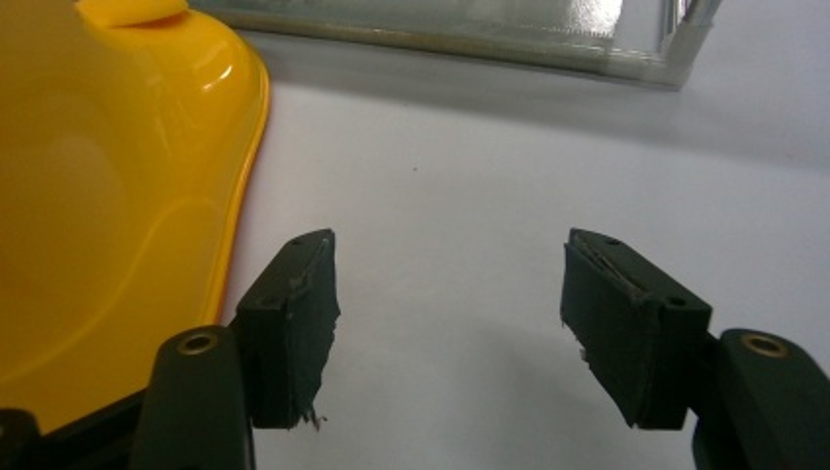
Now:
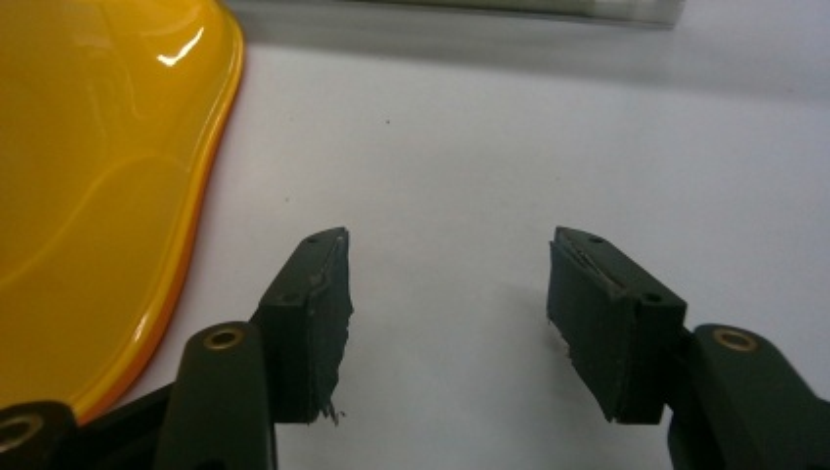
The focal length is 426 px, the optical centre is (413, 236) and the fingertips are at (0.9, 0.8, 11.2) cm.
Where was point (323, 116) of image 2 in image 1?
[350, 159]
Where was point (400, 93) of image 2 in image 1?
[424, 139]
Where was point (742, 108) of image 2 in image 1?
[748, 170]
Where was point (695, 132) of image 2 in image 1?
[705, 191]
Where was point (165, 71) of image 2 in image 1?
[202, 105]
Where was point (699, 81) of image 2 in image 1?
[707, 142]
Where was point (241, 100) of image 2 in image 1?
[269, 139]
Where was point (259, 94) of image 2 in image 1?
[285, 134]
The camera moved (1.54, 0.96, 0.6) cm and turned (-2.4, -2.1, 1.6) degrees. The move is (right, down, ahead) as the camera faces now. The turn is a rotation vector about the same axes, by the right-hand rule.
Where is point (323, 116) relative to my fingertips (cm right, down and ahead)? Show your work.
Match in image 1: (350, 159)
Lens distortion: small
Corrected for the turn = (350, 159) rotated by (2.4, 2.1, -1.6) degrees = (363, 142)
Disparity in x = 363 - 323 = 40 px
Pixels from centre = 363 - 413 = -50 px
Depth = (focal length * move right - pixels from centre * move ahead) / disparity = (426 * 1.54 - (-50) * 0.6) / 40 = (656.04 - (-30)) / 40 = 686.04 / 40 = 17.2 cm
Right of the camera = (x - centre x) * depth / focal length = (323 - 413) * 17.2 / 426 = -3.6 cm
Down from the camera = (y - centre y) * depth / focal length = (116 - 236) * 17.2 / 426 = -4.8 cm
Offset = (right, down, depth) - fingertips = (-3.6, -4.8, 17.2) - (0.9, 0.8, 11.2) = (-4.5, -5.6, 6.0) cm
Between the fingers? no
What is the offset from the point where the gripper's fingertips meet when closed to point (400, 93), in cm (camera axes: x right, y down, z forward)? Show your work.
Match in image 1: (424, 139)
Lens distortion: small
Corrected for the turn = (424, 139) rotated by (2.4, 2.1, -1.6) degrees = (437, 119)
Disparity in x = 437 - 400 = 37 px
Pixels from centre = 437 - 413 = 24 px
Depth = (focal length * move right - pixels from centre * move ahead) / disparity = (426 * 1.54 - 24 * 0.6) / 37 = (656.04 - 14.4) / 37 = 641.64 / 37 = 17.3 cm
Right of the camera = (x - centre x) * depth / focal length = (400 - 413) * 17.3 / 426 = -0.5 cm
Down from the camera = (y - centre y) * depth / focal length = (93 - 236) * 17.3 / 426 = -5.8 cm
Offset = (right, down, depth) - fingertips = (-0.5, -5.8, 17.3) - (0.9, 0.8, 11.2) = (-1.4, -6.6, 6.1) cm
Between the fingers? no
